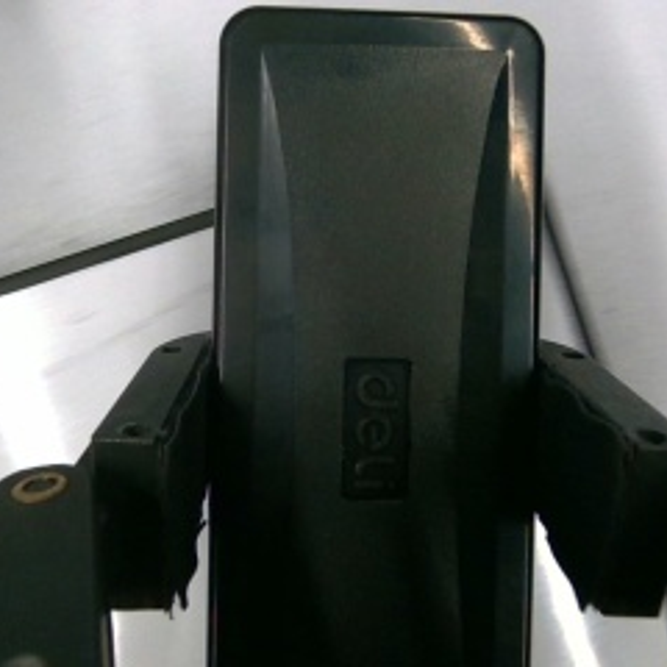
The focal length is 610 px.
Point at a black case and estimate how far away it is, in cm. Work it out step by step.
Location: (379, 182)
Opposite edges: (217, 337), (531, 344)
Span in pixels = √((531 − 217)² + (344 − 337)²) = 314 px
True span ≈ 4.1 cm
Depth = focal length × true span ÷ span in pixels = 610 × 4.1 ÷ 314 = 8.0 cm
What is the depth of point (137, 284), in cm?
11.6
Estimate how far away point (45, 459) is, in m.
0.12
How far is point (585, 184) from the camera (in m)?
0.13
